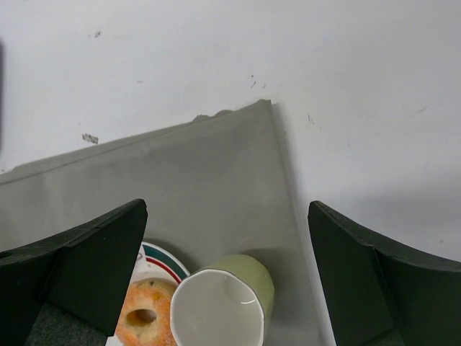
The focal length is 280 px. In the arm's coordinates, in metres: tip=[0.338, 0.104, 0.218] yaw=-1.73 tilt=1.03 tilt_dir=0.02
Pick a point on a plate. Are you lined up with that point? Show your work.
Plate: pixel (155, 263)
Spot straight below the gripper: (279, 207)
Offset right in the picture ≈ -0.156 m
Offset up in the picture ≈ -0.070 m
Picture right, in the arm's axes = (cos(yaw), sin(yaw)) = (cos(-1.73), sin(-1.73)) = (-0.159, -0.987)
Picture up, in the arm's axes = (-sin(yaw), cos(yaw)) = (0.987, -0.159)
Move = offset right × picture right + offset up × picture up = -0.156 × (-0.159, -0.987) + (-0.070) × (0.987, -0.159) = (-0.044, 0.165) m
Goal = tip + move = (0.338, 0.104) + (-0.044, 0.165) = (0.294, 0.269) m
Distance to move = √((-0.044)² + 0.165²) = 0.171 m
Lined up (within 0.02 m)? 0.171 ≥ 0.02, so no
